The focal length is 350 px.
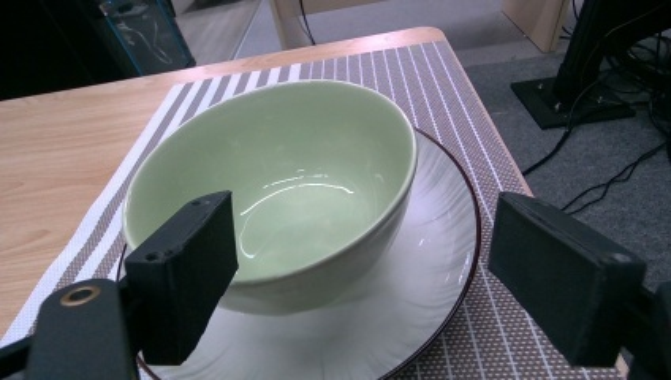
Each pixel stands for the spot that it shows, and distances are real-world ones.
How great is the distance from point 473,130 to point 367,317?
6.27 inches

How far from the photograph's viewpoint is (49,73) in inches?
47.37

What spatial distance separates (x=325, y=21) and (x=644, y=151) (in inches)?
73.81

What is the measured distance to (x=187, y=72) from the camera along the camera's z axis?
41.3cm

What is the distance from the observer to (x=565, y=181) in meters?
1.038

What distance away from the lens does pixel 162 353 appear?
6.7 centimetres

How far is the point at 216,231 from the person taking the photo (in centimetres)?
8.2

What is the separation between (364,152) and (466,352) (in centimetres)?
10.4

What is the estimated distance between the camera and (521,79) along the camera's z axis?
144.0 centimetres

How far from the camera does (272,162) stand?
7.83 inches

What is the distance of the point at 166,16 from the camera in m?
1.742

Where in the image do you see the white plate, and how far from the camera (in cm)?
[428,277], 16.1 cm

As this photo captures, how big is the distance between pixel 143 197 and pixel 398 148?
0.376 ft

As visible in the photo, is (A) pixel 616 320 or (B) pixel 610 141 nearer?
(A) pixel 616 320

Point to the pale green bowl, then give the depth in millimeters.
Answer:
(277, 186), 202 millimeters

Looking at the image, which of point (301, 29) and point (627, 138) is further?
point (301, 29)

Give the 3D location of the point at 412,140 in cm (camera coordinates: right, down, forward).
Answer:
(3.1, -2.0, 13.7)

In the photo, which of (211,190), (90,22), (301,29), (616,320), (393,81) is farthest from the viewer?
(301,29)

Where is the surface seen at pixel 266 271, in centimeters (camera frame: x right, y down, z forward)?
(-3.5, 4.2, 17.8)
